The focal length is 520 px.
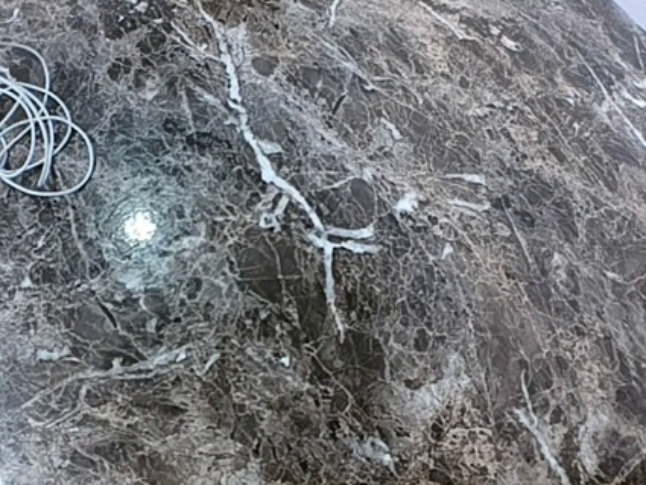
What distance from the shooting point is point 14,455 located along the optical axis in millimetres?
180

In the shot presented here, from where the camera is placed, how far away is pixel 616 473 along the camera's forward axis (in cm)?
21.5

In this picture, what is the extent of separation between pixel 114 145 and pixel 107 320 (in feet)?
0.311

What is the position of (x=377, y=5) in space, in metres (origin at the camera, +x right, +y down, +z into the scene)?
(0.040, -0.159, 0.328)

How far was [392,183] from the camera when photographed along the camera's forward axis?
264 millimetres

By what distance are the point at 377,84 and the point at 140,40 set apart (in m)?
0.144

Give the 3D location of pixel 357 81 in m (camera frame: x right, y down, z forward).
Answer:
(0.022, -0.093, 0.293)

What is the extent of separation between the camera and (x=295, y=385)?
0.213 m

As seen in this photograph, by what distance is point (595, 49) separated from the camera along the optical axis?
0.350 m

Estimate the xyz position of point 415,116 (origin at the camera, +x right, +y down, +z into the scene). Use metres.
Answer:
(0.053, -0.071, 0.287)

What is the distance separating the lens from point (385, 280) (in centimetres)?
24.0

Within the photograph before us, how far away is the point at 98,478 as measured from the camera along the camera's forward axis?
0.600ft

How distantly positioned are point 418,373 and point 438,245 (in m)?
0.064

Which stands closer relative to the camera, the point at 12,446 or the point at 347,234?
the point at 12,446

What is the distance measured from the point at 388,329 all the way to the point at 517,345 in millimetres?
66

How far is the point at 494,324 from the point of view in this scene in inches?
9.43

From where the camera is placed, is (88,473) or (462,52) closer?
(88,473)

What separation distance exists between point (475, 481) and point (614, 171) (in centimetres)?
21.1

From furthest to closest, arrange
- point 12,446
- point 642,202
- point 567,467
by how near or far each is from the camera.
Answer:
point 642,202 → point 567,467 → point 12,446

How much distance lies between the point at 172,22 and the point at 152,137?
0.093 m

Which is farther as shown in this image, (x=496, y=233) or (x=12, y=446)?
(x=496, y=233)

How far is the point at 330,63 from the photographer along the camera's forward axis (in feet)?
0.972

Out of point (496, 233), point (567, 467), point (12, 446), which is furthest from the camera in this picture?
point (496, 233)
